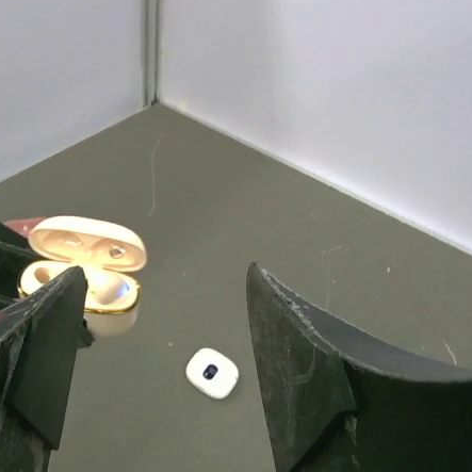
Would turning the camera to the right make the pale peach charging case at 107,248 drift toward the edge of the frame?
yes
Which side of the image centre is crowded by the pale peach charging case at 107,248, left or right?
left
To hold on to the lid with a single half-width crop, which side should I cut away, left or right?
right
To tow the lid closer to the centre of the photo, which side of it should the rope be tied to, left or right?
right
